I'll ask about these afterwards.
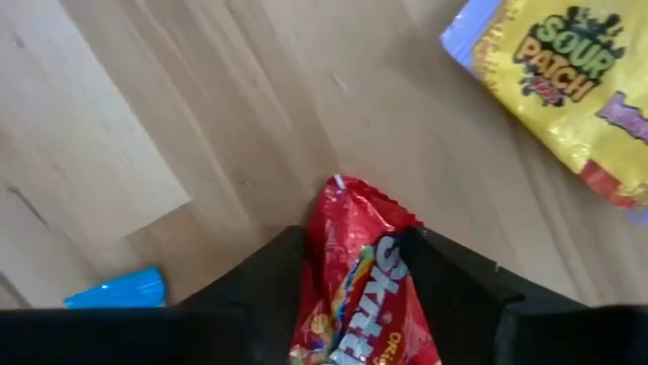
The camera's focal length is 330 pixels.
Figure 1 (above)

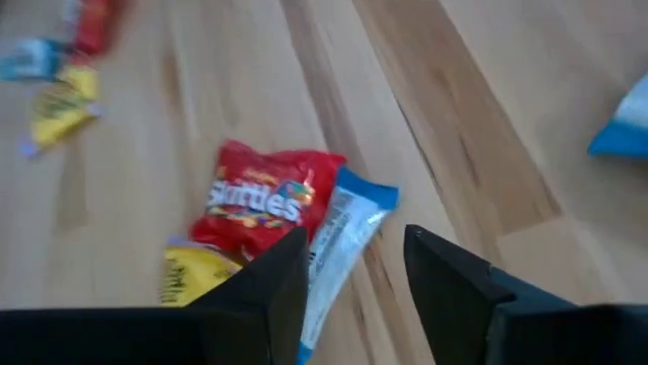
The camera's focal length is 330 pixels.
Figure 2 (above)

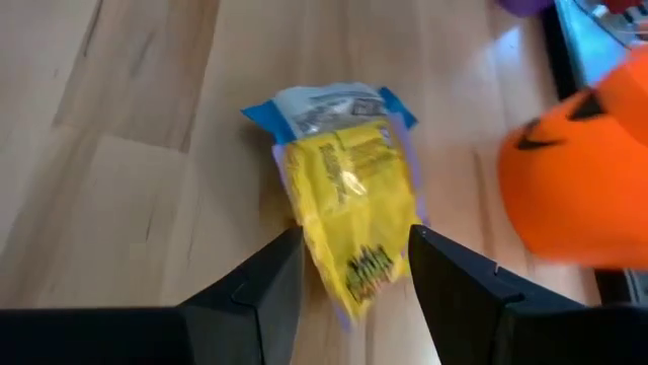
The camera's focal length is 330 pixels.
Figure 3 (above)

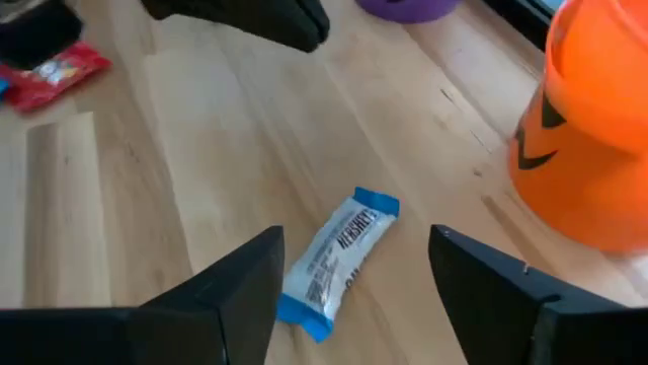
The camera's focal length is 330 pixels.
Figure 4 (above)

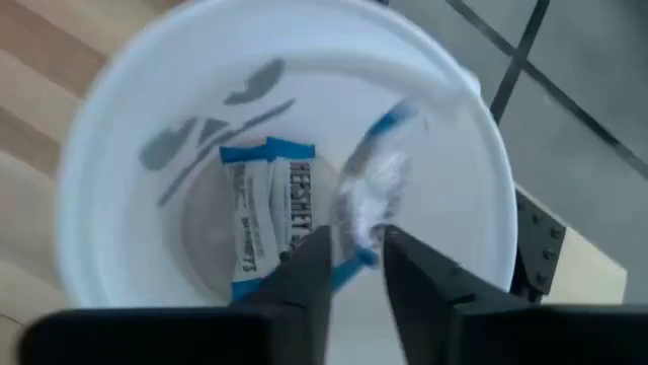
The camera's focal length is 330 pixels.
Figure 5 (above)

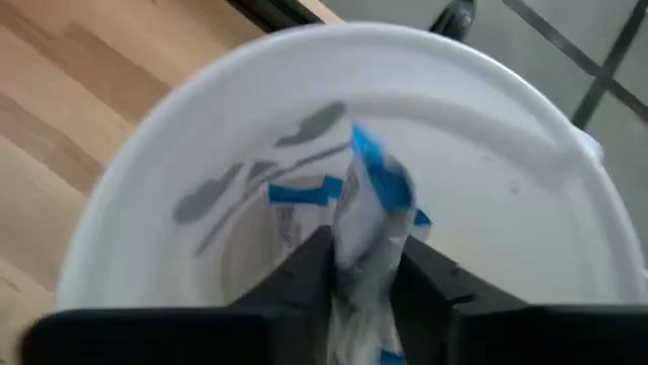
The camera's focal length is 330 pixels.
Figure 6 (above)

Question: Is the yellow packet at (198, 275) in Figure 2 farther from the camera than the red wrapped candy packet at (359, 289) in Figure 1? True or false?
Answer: True.

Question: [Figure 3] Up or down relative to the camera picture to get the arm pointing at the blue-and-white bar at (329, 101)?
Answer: up

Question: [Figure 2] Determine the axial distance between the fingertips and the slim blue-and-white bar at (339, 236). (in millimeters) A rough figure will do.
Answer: 31

